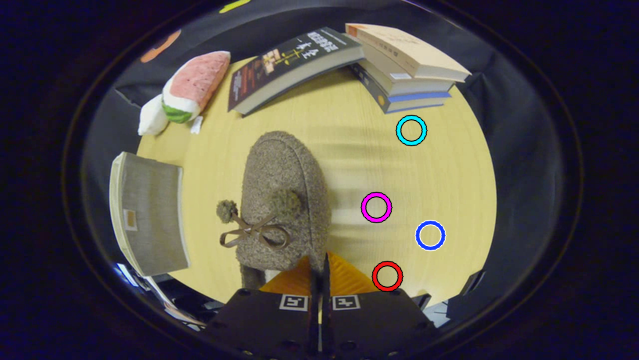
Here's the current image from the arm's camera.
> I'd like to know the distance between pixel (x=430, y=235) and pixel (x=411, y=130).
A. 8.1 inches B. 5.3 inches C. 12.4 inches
A.
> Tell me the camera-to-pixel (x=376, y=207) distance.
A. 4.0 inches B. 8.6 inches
B.
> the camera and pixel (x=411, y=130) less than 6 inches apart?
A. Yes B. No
B.
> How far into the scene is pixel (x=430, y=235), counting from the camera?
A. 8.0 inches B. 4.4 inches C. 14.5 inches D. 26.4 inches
A.
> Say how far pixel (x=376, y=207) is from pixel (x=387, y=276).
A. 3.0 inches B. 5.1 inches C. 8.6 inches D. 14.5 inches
B.
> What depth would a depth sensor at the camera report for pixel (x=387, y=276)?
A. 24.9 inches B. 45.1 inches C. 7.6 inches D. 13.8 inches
C.
